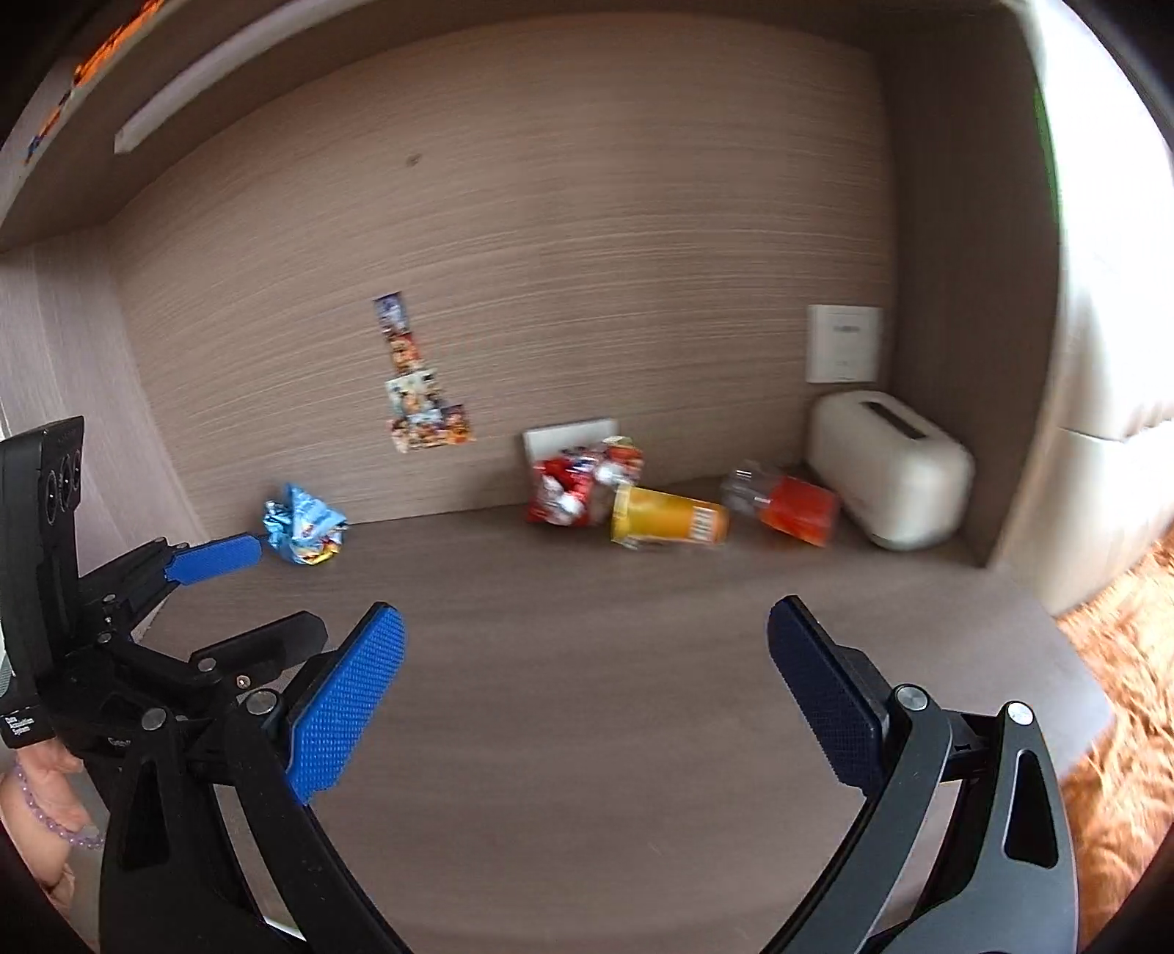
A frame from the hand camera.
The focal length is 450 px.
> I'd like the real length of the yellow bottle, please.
Maybe 9.9 cm.
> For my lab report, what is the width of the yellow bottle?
About 4.3 cm, judging by the image.
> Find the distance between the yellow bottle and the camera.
Approximately 37.3 cm.
